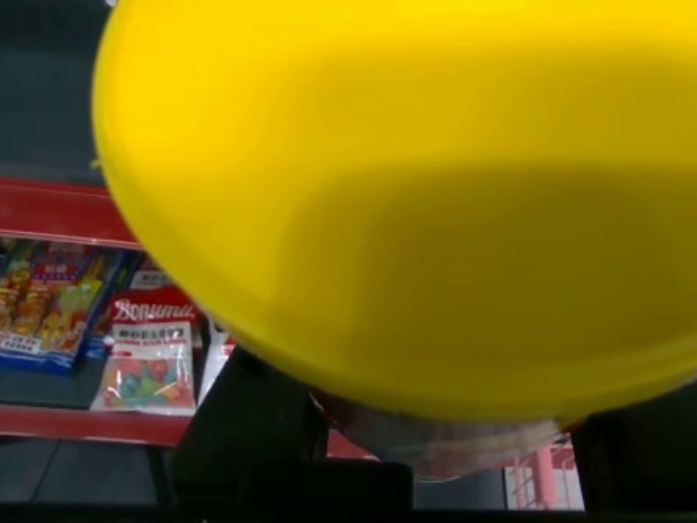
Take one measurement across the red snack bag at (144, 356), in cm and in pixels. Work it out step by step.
Actual size ≈ 15.7 cm
Edges: (143, 410), (147, 291)
Apparent size = √((147 - 143)² + (410 - 291)²) = 119 px
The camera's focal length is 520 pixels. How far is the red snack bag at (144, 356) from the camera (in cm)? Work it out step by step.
Distance from the camera = focal length × actual size / apparent size = 520 × 15.7 / 119 = 68.6 cm
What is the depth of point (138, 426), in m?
0.65
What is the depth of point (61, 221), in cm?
33.4
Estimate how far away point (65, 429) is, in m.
0.66
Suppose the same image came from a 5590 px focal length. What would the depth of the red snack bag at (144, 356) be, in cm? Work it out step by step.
Distance from the camera = focal length × actual size / apparent size = 5590 × 15.7 / 119 = 737.5 cm
